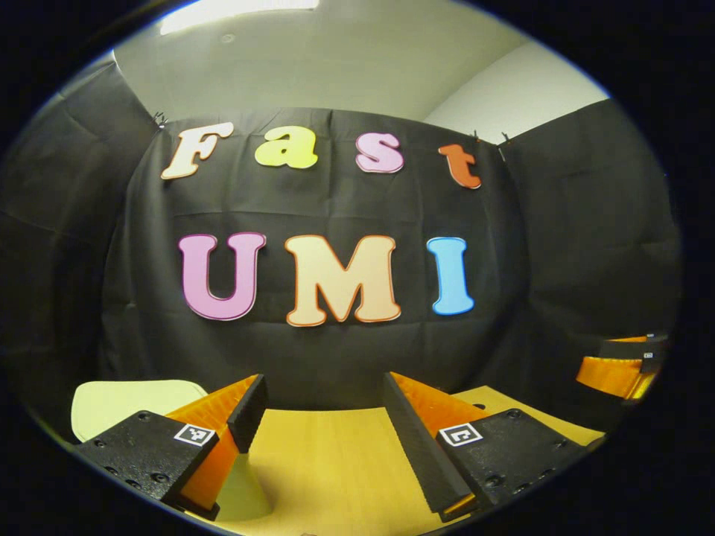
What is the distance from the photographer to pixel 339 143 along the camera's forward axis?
744 mm

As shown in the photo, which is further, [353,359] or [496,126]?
[496,126]

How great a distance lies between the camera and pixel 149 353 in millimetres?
527

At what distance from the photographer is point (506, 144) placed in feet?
2.67

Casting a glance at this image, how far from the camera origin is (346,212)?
0.71 metres

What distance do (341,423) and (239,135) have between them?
3.779ft

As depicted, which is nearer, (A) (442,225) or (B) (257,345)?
(B) (257,345)

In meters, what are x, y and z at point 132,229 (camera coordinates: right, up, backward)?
(-0.802, 0.165, -0.545)

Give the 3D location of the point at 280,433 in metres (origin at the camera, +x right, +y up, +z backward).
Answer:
(-0.181, -0.486, -0.439)

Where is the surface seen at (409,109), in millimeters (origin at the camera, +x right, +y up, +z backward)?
(465, 1429, -1456)

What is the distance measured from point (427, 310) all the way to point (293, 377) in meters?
0.47

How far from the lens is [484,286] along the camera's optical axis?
0.73 meters

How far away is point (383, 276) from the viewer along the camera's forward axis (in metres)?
0.69

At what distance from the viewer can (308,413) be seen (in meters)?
0.56

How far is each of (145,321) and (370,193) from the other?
0.92 metres

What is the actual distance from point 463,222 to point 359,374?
2.215 feet

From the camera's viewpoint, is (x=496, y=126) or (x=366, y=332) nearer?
(x=366, y=332)

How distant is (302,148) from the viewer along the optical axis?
2.348 ft

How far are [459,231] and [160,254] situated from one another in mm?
1019

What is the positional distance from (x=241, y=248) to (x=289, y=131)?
1.752ft

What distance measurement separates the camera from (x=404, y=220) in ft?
2.41
